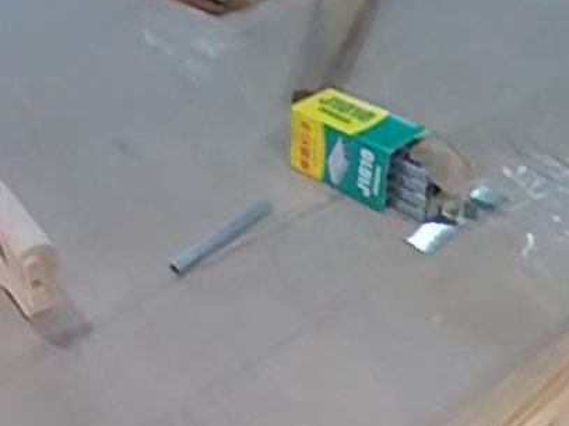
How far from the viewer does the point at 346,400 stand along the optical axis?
584 mm

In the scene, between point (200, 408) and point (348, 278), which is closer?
point (200, 408)

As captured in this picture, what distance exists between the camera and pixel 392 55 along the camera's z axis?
95.3cm

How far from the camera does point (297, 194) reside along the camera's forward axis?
782 millimetres

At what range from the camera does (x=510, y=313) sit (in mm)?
624

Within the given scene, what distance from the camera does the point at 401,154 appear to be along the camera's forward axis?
28.55 inches

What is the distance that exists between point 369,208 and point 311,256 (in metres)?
0.073

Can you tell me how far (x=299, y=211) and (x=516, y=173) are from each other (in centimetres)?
19.6

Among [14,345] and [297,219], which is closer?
[14,345]

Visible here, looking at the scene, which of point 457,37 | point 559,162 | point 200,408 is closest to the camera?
point 200,408

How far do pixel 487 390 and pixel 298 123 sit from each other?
29.8 centimetres

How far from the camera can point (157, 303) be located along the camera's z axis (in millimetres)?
673

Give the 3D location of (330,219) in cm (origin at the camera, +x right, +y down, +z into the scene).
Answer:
(4.0, 0.6, 74.9)

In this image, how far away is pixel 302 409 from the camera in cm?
58.1

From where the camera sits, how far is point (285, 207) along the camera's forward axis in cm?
76.9

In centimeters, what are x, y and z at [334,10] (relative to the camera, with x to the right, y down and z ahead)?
(6.1, -24.5, 104.1)

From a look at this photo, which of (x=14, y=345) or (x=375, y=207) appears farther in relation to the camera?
(x=375, y=207)

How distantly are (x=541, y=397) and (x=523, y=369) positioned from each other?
3.3 cm

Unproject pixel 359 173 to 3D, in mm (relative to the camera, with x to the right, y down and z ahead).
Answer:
(64, -33, 738)

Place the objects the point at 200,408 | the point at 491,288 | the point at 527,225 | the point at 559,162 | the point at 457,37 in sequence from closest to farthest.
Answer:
the point at 200,408
the point at 491,288
the point at 527,225
the point at 559,162
the point at 457,37

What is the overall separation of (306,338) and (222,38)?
513mm

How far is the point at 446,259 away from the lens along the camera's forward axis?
2.274 ft

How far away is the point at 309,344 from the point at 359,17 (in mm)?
520
